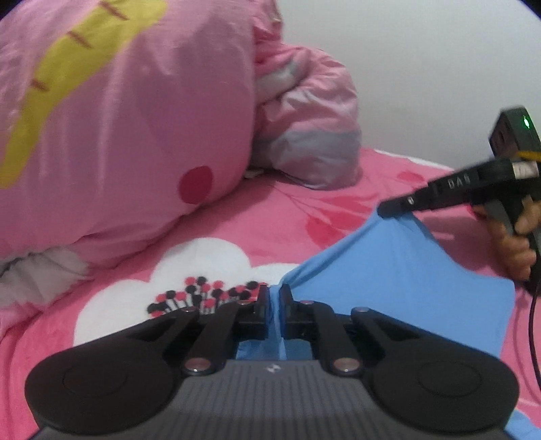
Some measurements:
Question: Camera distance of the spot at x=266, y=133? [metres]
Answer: 0.334

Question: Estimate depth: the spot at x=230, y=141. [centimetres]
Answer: 27.5

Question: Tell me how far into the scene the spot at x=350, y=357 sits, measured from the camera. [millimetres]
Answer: 62

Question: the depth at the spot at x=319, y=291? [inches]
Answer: 7.0

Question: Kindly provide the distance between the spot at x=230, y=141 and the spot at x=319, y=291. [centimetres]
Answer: 19.6

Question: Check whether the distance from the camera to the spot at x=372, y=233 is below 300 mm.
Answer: yes

